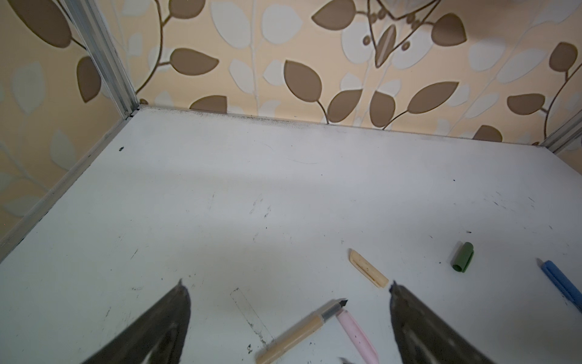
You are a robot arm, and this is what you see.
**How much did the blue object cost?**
Can't tell from the photo.

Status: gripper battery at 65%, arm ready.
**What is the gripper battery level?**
The gripper battery is at 65%.

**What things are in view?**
A white surface holds a pen-like tan object, a pink stick, a small tan piece, a small green piece and a blue pen-like object, with leaf-patterned material behind and dark gripper fingers in front.

**The surface at 485,217 — depth? Roughly is fine.**
The depth is 384 mm.

**Along the viewing direction, how far away is the point at pixel 368,267? Roughly is fine.**
Estimated at 283 mm.

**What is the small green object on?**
The small green object is on the white surface.

